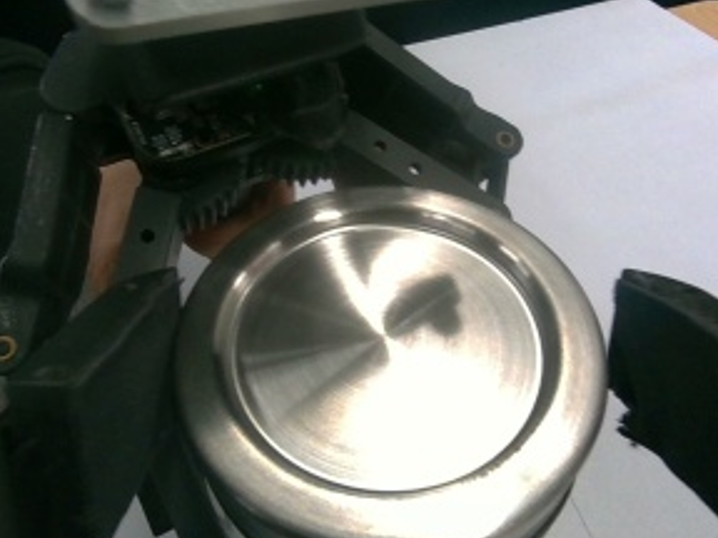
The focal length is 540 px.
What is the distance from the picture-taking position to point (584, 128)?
1.307 ft

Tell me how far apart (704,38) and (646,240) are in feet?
0.871

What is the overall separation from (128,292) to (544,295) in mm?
68

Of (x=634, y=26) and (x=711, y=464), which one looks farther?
(x=634, y=26)

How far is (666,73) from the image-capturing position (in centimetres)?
43.6

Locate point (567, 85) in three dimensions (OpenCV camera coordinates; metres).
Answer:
(0.167, -0.147, 0.436)

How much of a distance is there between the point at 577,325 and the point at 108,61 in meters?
0.109

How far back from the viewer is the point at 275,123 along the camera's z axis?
127 millimetres

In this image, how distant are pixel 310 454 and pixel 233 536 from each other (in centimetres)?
3.0

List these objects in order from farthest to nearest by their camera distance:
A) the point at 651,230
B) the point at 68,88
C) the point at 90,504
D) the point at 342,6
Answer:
1. the point at 651,230
2. the point at 68,88
3. the point at 342,6
4. the point at 90,504

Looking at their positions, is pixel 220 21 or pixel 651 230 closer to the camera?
pixel 220 21

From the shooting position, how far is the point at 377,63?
0.455 ft

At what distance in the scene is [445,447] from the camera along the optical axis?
0.079 m

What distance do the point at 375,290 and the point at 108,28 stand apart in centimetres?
5.4

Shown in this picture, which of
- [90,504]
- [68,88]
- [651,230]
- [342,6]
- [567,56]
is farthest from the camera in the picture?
[567,56]

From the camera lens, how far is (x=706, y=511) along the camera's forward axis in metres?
0.220

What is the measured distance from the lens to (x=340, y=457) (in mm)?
77

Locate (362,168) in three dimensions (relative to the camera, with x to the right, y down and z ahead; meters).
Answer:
(0.001, -0.025, 0.136)

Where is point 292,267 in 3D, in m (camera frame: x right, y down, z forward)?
(-0.011, 0.000, 0.092)

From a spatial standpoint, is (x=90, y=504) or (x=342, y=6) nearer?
(x=90, y=504)

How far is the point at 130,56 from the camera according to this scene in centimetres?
9.8

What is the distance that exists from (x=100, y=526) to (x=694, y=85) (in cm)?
49.2

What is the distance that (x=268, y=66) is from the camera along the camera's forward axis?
103mm
